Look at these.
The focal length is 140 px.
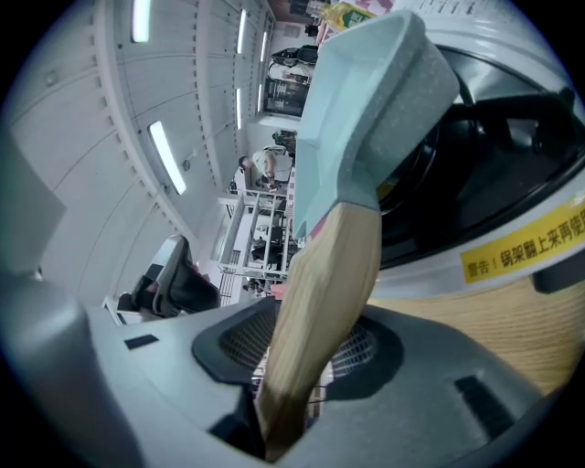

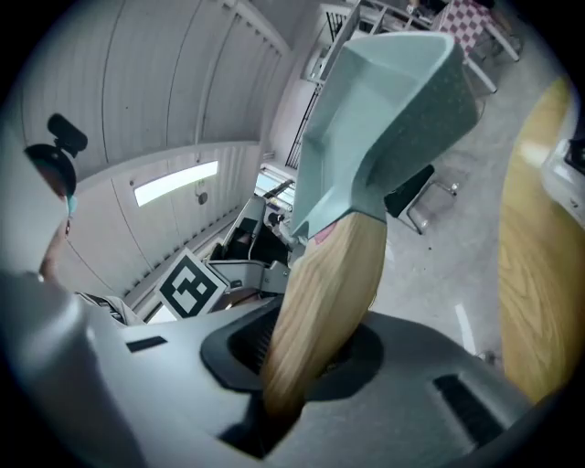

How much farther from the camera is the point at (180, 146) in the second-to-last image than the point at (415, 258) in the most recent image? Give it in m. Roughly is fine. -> 0.9
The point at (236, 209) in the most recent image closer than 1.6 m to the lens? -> no
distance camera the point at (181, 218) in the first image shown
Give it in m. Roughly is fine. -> 2.2
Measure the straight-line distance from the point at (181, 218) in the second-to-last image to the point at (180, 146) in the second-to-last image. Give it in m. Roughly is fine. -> 1.4
